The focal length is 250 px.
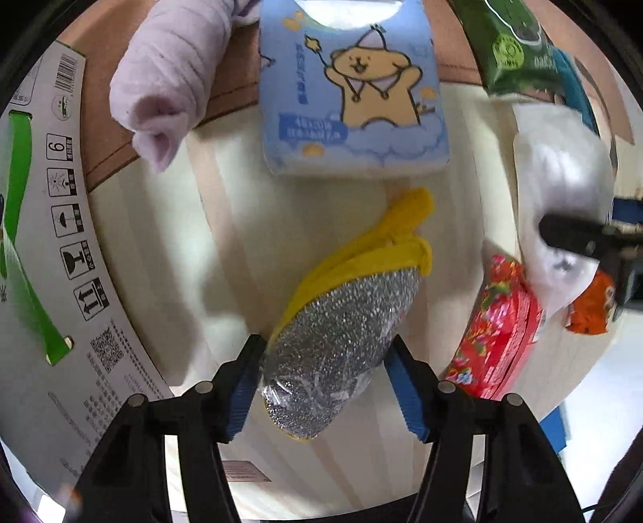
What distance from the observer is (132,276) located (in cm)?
9.6

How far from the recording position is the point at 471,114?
0.082 meters

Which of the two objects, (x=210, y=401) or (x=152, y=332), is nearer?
(x=210, y=401)

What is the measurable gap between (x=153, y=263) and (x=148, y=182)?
1.47 inches

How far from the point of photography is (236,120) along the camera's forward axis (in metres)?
0.079

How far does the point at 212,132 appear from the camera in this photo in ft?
0.262

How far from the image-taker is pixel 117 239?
0.089 meters

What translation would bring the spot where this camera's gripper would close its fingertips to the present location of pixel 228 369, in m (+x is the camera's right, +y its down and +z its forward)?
(-0.038, 0.004, -0.043)

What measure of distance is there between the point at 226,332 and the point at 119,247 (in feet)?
0.229

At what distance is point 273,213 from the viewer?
94 mm

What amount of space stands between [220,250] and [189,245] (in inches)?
0.60

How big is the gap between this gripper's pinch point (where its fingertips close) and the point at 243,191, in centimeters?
8.4

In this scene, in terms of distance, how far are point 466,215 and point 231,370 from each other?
12.2 centimetres

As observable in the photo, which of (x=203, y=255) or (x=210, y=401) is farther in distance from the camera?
(x=203, y=255)

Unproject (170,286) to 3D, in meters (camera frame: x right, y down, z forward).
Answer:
(-0.072, 0.007, 0.099)

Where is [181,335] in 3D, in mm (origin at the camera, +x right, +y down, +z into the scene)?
(-73, 33, 108)

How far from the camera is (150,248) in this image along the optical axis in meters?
0.093

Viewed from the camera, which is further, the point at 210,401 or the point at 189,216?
the point at 189,216

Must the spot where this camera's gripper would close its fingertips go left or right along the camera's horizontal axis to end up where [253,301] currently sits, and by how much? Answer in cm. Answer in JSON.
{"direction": "left", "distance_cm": 3.1}

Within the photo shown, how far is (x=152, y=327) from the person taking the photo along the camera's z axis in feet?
0.345

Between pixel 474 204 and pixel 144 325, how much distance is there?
177 millimetres

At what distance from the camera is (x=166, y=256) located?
9.5 cm

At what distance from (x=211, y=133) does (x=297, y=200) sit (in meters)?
0.045

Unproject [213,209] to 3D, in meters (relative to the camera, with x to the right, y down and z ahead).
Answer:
(-0.045, -0.025, 0.091)
